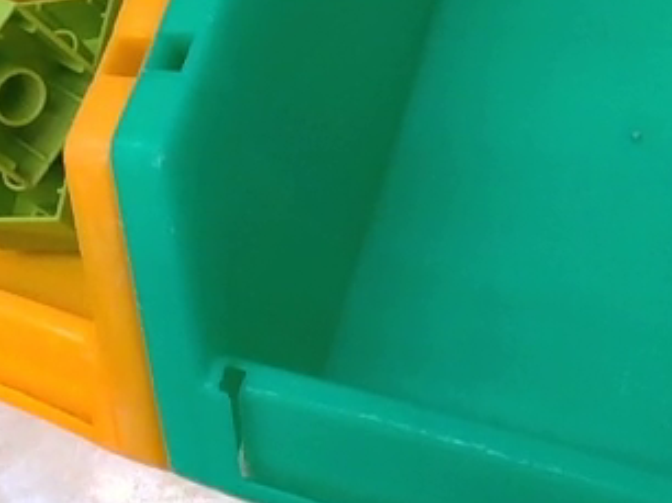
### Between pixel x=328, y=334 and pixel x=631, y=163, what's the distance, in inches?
2.7 in

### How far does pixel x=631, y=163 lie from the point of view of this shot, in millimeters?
176 mm

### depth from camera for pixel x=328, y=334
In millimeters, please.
177 mm

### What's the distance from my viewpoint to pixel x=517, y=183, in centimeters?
18.2 cm

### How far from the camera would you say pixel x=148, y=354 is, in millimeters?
138 mm

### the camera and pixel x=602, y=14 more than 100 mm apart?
Yes

